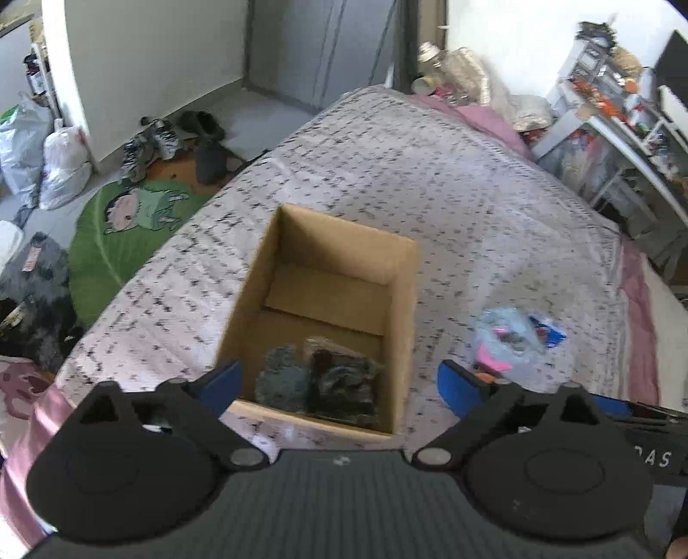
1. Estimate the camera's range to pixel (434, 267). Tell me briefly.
Relative to the camera, pixel (434, 267) sits at a depth of 17in.
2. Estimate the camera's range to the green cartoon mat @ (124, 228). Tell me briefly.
Relative to the camera, the green cartoon mat @ (124, 228) sits at a depth of 34in.
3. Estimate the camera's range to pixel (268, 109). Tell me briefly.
Relative to the camera, pixel (268, 109) sits at a depth of 54in.
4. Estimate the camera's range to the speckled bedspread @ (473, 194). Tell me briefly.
Relative to the camera, the speckled bedspread @ (473, 194) sits at a depth of 21in.
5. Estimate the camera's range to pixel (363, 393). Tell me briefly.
Relative to the camera, pixel (363, 393) sits at a depth of 11in.
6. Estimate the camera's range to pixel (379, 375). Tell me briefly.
Relative to the camera, pixel (379, 375) sits at a depth of 12in.
